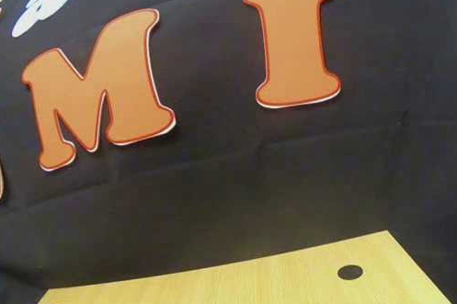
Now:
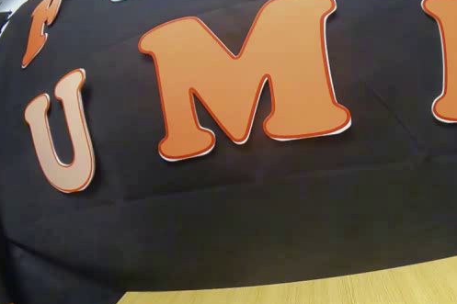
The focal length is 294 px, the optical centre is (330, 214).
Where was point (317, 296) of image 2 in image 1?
[184, 287]
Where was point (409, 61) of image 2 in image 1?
[230, 53]
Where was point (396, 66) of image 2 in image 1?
[216, 60]
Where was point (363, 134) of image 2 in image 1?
[194, 130]
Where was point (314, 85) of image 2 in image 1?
[141, 93]
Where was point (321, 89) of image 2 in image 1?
[147, 95]
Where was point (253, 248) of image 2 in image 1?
[125, 244]
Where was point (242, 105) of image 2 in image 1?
[89, 118]
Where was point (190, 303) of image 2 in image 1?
[91, 298]
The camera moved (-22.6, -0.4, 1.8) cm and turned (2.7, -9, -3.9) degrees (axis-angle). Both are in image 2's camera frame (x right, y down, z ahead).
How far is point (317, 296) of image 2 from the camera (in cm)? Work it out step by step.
Same point in image 1: (184, 287)
Lens distortion: too large to triangulate
Estimated depth ≈ 62.5 cm
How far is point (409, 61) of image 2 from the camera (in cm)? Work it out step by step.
Same point in image 1: (230, 53)
Lens distortion: too large to triangulate
Estimated depth ≈ 44.4 cm
